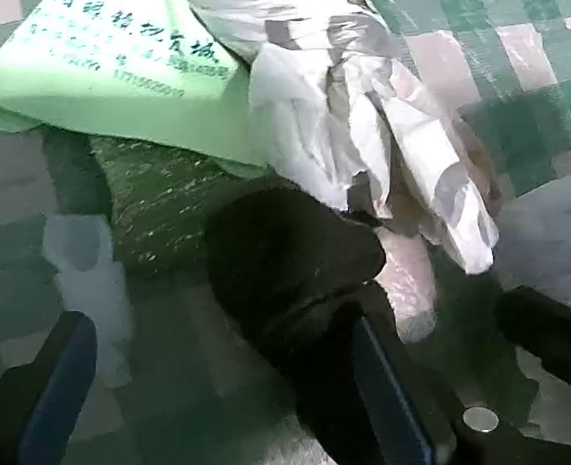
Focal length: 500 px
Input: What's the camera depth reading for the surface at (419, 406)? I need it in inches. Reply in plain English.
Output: The z-distance from the camera to the surface at (419, 406) is 3.3 in.
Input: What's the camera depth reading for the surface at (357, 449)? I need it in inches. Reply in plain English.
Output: The z-distance from the camera to the surface at (357, 449) is 5.1 in.
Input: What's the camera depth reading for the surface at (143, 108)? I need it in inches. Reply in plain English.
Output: The z-distance from the camera to the surface at (143, 108) is 5.4 in.
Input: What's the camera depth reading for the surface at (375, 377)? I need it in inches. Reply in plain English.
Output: The z-distance from the camera to the surface at (375, 377) is 4.0 in.
